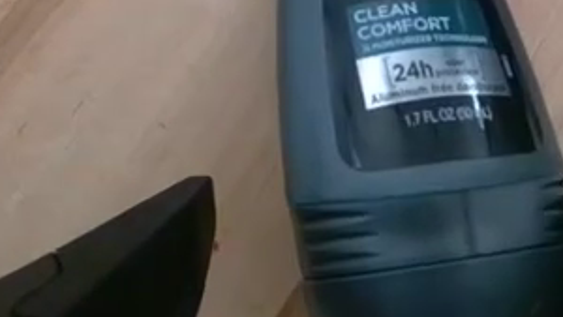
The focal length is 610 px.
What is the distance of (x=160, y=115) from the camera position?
12.5cm

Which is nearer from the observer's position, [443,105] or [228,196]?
[443,105]

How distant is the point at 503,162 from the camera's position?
88 mm

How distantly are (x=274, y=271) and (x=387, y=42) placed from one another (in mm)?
54

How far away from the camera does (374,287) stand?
0.281 feet

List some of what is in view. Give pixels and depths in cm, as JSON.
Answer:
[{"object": "dark grey oval deodorant case", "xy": [426, 117], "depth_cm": 8.9}]

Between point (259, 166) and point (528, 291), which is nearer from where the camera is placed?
point (528, 291)

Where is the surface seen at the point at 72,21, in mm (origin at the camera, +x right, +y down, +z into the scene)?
(-42, -28, 125)

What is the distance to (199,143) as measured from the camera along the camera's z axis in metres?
0.12

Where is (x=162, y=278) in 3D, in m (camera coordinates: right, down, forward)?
(-0.016, 0.016, 0.087)

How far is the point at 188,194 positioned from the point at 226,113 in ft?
0.10

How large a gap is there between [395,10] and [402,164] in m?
0.03

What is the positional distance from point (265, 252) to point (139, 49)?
48 mm

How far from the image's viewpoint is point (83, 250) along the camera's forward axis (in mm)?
79

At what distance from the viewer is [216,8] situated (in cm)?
12.7

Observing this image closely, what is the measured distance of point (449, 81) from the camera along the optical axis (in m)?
0.09

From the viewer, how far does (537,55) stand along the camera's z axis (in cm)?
12.9
